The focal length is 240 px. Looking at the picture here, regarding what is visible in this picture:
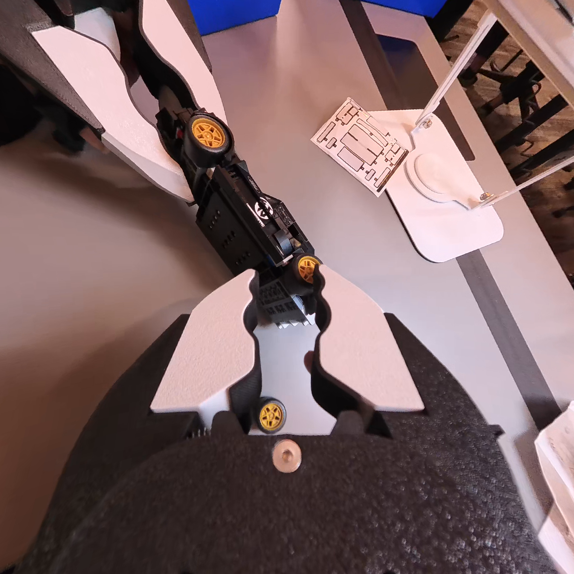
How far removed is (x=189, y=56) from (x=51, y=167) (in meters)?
0.151

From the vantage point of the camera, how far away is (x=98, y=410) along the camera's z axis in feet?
0.202

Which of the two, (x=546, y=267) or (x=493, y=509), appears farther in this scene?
(x=546, y=267)

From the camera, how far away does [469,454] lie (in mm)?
53

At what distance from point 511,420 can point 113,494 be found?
355 millimetres

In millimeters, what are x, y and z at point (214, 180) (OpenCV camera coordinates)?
(-44, -64, 145)

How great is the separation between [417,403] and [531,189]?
98.87 inches

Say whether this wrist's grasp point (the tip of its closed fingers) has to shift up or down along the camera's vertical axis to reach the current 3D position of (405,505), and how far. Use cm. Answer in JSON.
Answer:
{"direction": "down", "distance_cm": 4.7}

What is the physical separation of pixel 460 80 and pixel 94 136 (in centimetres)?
265.8

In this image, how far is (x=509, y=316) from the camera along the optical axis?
0.298 meters

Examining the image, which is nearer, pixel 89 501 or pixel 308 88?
pixel 89 501

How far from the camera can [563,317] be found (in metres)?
0.326

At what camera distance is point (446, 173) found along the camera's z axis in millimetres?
328

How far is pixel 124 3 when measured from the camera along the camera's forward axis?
12.7cm

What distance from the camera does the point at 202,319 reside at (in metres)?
0.091

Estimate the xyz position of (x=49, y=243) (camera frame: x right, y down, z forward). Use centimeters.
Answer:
(-18.0, -3.3, 18.3)

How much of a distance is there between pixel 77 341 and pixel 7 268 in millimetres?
72

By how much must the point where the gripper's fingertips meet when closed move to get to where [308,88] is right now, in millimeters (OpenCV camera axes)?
(28, -251, 171)

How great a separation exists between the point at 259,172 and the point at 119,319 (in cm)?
19.0

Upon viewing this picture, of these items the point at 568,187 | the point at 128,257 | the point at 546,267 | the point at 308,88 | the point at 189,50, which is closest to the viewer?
the point at 189,50

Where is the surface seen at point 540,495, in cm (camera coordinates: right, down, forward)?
(24.8, 20.5, 23.6)

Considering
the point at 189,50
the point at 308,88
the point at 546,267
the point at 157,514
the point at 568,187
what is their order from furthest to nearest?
the point at 568,187, the point at 546,267, the point at 308,88, the point at 189,50, the point at 157,514

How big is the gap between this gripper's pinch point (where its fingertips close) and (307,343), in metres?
0.095

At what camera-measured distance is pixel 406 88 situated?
38.0cm

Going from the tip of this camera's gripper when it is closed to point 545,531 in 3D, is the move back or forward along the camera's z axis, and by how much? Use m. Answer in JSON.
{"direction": "forward", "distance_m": 0.078}

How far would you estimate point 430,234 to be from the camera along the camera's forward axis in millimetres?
296
